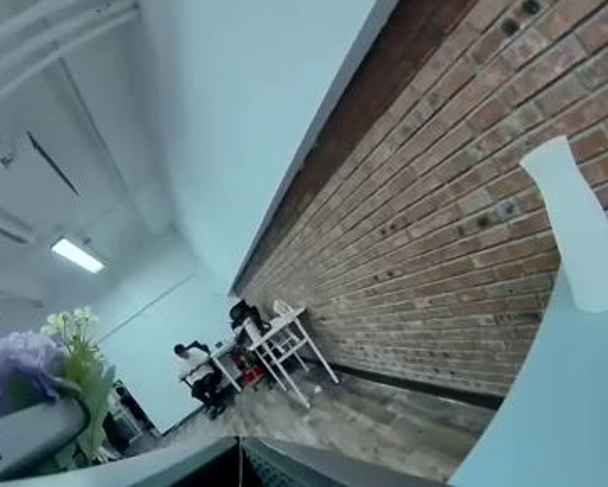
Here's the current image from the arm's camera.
<question>Which one is more in the foreground, the point at (295, 312) or the point at (138, 211)?</question>
<answer>The point at (295, 312).</answer>
<question>Which one is more in the foreground, the point at (359, 120) or the point at (110, 287)?</question>
<answer>The point at (359, 120).</answer>
<question>Which one is more in the foreground, the point at (474, 337) or the point at (280, 299)?</question>
<answer>The point at (474, 337).</answer>
<question>Work out how far the point at (359, 120) is from the point at (177, 462).</question>
<answer>104 centimetres.</answer>
